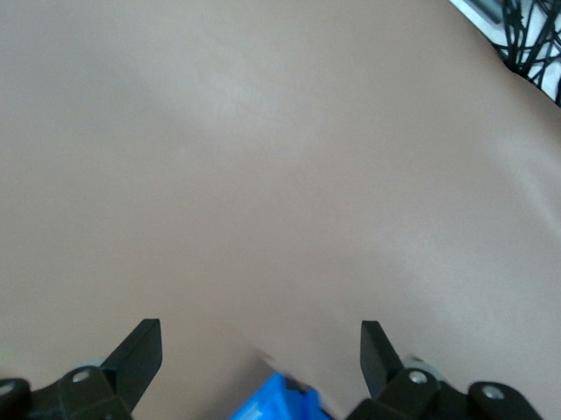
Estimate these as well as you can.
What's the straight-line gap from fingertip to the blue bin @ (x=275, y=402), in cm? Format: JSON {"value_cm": 36}
